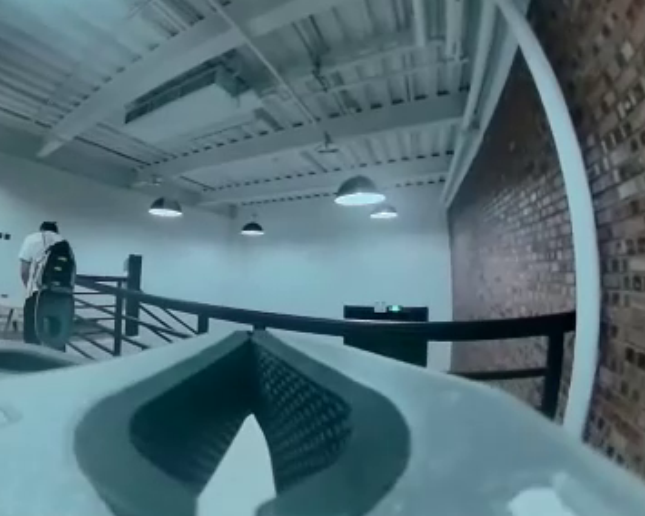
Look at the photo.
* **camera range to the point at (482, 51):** 1.4m
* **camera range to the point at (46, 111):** 2.0m
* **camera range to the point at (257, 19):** 1.2m
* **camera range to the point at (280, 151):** 3.3m
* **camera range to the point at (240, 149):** 3.5m
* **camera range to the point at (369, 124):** 3.0m
